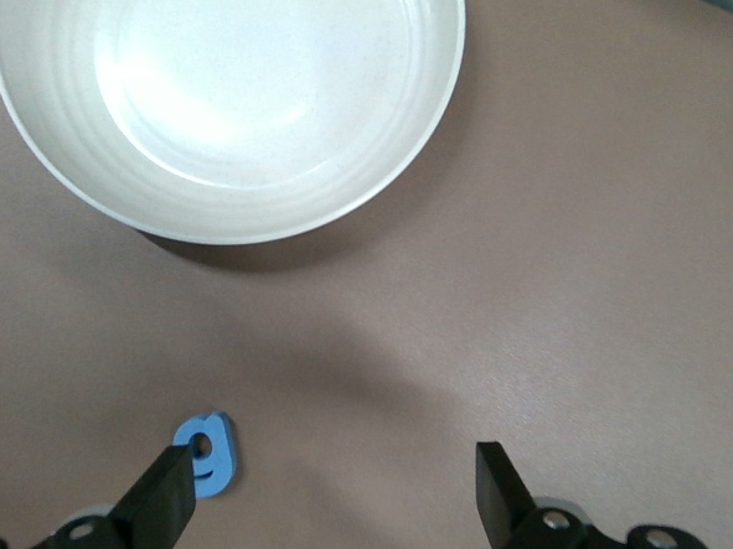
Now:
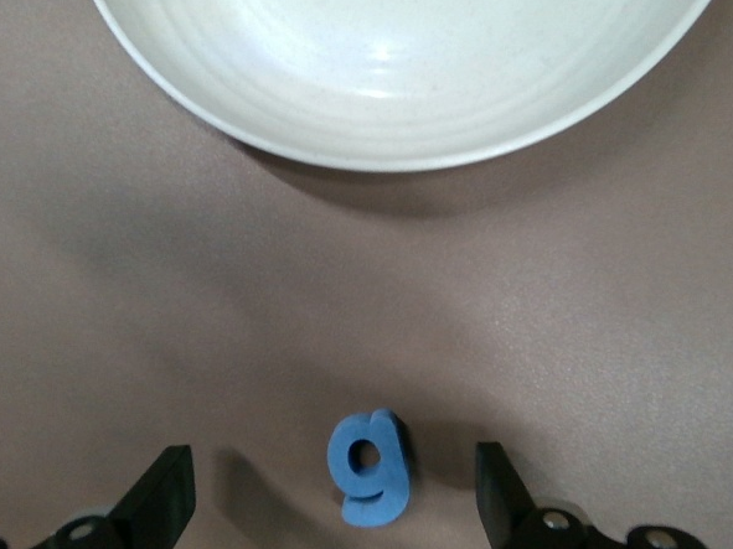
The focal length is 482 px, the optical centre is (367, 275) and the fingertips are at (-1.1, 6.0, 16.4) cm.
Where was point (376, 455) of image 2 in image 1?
[209, 444]
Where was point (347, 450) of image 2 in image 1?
[189, 440]
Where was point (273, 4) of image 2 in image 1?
[149, 115]
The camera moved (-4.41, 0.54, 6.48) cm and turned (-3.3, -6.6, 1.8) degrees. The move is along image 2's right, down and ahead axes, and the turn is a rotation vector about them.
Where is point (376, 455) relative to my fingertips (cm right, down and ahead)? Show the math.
Same point in image 1: (209, 444)
Lens distortion: small
Without the rotation = (209, 444) rotated by (3.3, 6.6, -1.8) degrees = (275, 413)
Shift in x = 275 − 376 = -101 px
Pixels from centre = 275 − 367 = -92 px
Depth = (focal length × move right − pixels from centre × move ahead) / shift = (482 × (-4.41) − (-92) × 6.48) / (-101) = (-2125.62 − (-596.16)) / (-101) = -1529.46 / (-101) = 15.1 cm
Right of the camera = (x − centre x) × depth / focal length = (376 − 367) × 15.1 / 482 = 0.3 cm
Down from the camera = (y − centre y) × depth / focal length = (455 − 275) × 15.1 / 482 = 5.6 cm
From the fingertips = (right, down, depth) − fingertips = (0.3, 5.6, 15.1) − (-1.1, 6.0, 16.4) = (1.4, -0.4, -1.3) cm
Is that point where the fingertips would close? yes
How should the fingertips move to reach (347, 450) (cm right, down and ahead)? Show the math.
Same point in image 1: (189, 440)
Lens distortion: small
Without the rotation = (189, 440) rotated by (3.3, 6.6, -1.8) degrees = (257, 409)
Shift in x = 257 − 347 = -90 px
Pixels from centre = 257 − 367 = -110 px
Depth = (focal length × move right − pixels from centre × move ahead) / shift = (482 × (-4.41) − (-110) × 6.48) / (-90) = (-2125.62 − (-712.8)) / (-90) = -1412.82 / (-90) = 15.7 cm
Right of the camera = (x − centre x) × depth / focal length = (347 − 367) × 15.7 / 482 = -0.7 cm
Down from the camera = (y − centre y) × depth / focal length = (450 − 275) × 15.7 / 482 = 5.7 cm
From the fingertips = (right, down, depth) − fingertips = (-0.7, 5.7, 15.7) − (-1.1, 6.0, 16.4) = (0.4, -0.3, -0.7) cm
Is that point where the fingertips would close? yes
